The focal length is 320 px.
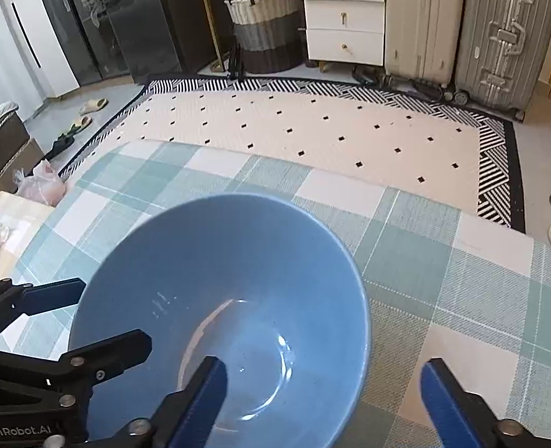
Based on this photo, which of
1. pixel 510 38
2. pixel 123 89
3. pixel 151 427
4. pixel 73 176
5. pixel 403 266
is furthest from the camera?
pixel 123 89

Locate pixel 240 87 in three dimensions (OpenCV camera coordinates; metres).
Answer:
(-0.228, -0.832, 1.821)

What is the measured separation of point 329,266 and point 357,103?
4.933ft

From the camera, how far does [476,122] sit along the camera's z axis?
1337 mm

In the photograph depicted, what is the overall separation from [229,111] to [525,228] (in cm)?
149.8

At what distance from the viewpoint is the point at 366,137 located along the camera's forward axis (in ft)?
4.368

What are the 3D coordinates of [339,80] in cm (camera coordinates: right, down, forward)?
(33.1, -82.5, 167.7)

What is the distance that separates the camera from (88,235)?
404 mm

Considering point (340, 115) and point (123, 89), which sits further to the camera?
point (123, 89)

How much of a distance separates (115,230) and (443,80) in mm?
1701

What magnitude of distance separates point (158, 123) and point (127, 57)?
1154 millimetres

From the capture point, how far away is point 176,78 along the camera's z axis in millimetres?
2188

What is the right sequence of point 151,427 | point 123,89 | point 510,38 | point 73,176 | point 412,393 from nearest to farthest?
1. point 151,427
2. point 412,393
3. point 510,38
4. point 73,176
5. point 123,89

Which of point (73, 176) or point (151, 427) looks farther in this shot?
point (73, 176)

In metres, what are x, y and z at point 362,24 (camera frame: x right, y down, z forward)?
(0.407, -1.099, 1.447)

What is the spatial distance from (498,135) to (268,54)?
1.431m

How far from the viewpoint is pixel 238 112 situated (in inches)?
64.43

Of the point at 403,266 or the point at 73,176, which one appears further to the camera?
the point at 73,176

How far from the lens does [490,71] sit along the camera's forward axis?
1245 mm

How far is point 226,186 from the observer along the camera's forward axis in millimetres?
394

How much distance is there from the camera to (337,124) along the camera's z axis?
4.664ft

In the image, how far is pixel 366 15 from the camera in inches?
54.75

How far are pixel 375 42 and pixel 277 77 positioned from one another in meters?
0.614
